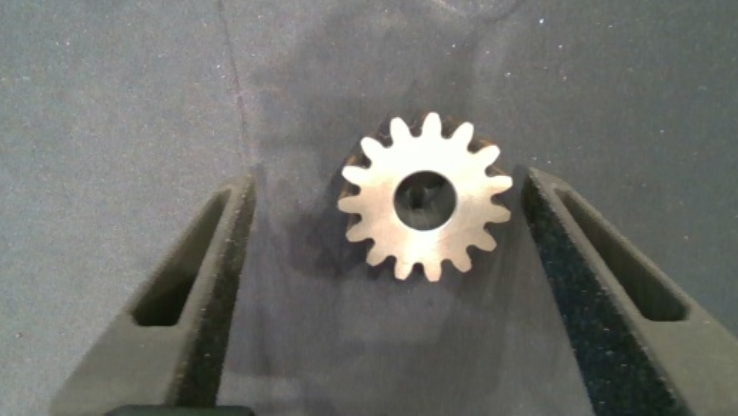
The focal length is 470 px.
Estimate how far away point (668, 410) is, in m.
0.066
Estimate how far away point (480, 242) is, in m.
0.117
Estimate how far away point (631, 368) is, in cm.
7.4
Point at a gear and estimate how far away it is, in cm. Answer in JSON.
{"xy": [423, 205], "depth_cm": 12.9}
